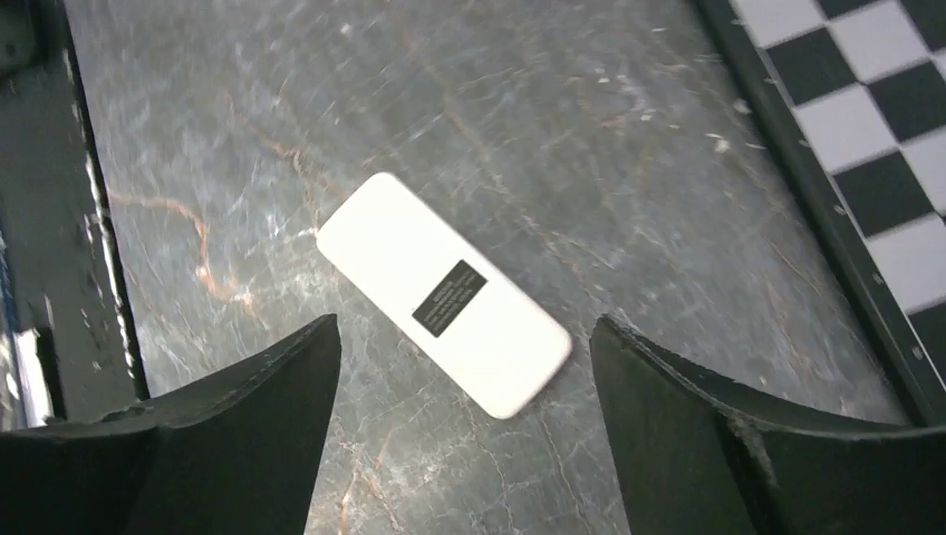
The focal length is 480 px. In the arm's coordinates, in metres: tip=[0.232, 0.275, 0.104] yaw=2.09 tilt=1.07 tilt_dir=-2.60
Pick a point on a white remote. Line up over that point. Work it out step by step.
White remote: at (457, 307)
Going straight down, the gripper lands at: (474, 334)
Offset right in the image ≈ -0.008 m
Offset up in the image ≈ 0.014 m
Image right, in the arm's axes = (cos(yaw), sin(yaw)) = (cos(2.09), sin(2.09)) = (-0.496, 0.868)
Image up, in the arm's axes = (-sin(yaw), cos(yaw)) = (-0.868, -0.496)
Move = offset right × image right + offset up × image up = -0.008 × (-0.496, 0.868) + 0.014 × (-0.868, -0.496) = (-0.008, -0.014) m
New position = tip + move = (0.232, 0.275) + (-0.008, -0.014) = (0.224, 0.261) m
Length of the move = √((-0.008)² + (-0.014)²) = 0.016 m
Lined up before the move (within 0.02 m)? 0.016 < 0.02, so yes
